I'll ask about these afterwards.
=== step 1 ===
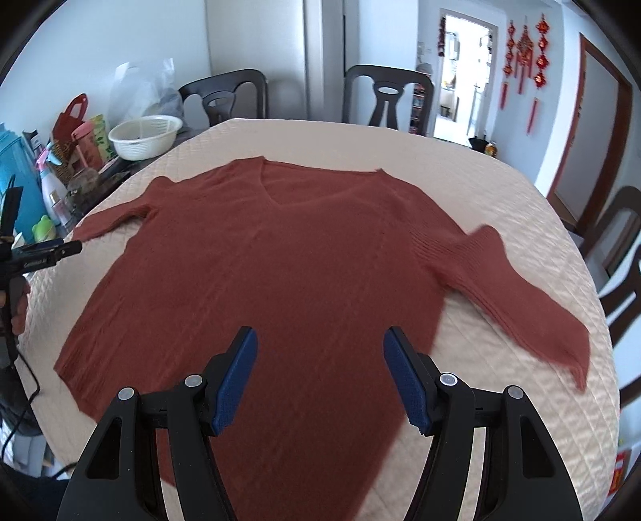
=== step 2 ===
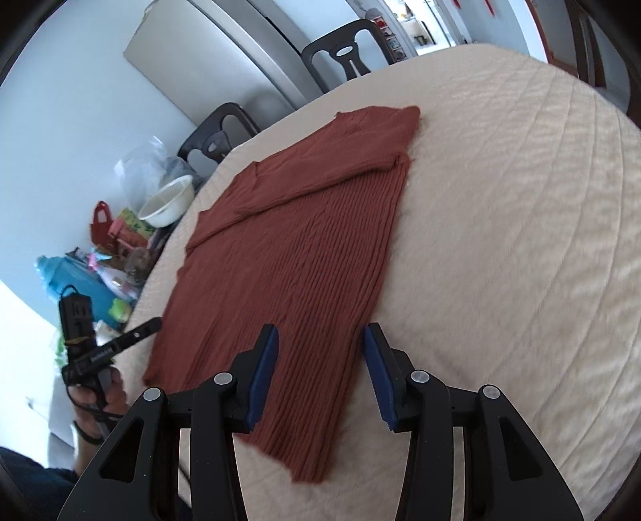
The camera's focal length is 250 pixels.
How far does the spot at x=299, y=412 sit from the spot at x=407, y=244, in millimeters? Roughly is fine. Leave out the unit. 114
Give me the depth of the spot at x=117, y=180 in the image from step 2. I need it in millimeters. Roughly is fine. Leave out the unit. 714
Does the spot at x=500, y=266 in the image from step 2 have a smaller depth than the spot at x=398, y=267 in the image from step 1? Yes.
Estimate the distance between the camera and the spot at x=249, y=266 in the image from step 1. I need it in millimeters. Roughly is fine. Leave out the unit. 205
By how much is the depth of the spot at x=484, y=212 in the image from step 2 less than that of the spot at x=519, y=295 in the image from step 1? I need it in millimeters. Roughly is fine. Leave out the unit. 51
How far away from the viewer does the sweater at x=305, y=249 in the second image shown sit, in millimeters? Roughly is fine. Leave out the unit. 183
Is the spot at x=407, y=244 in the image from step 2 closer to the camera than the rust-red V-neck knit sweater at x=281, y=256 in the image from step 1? Yes.
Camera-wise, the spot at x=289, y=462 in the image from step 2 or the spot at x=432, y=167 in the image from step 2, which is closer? spot at x=289, y=462 in the image from step 2
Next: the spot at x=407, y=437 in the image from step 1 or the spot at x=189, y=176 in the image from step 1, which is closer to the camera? spot at x=407, y=437 in the image from step 1
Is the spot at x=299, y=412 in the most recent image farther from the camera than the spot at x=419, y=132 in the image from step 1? No.
